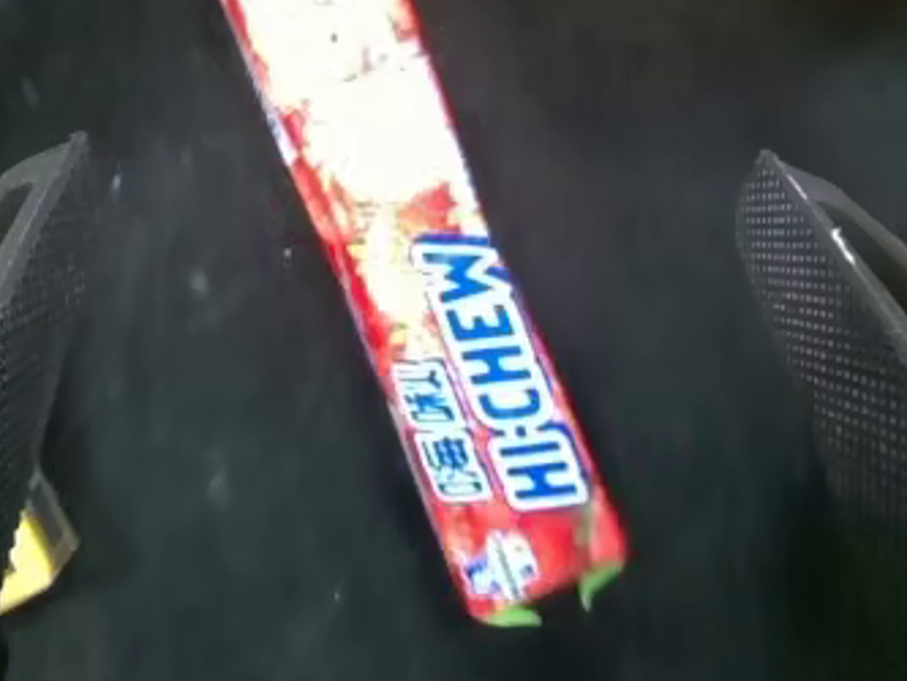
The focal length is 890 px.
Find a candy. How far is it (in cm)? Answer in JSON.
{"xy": [399, 254], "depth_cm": 14.3}
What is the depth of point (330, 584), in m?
0.16
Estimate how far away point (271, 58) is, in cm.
14.5
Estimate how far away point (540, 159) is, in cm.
16.4
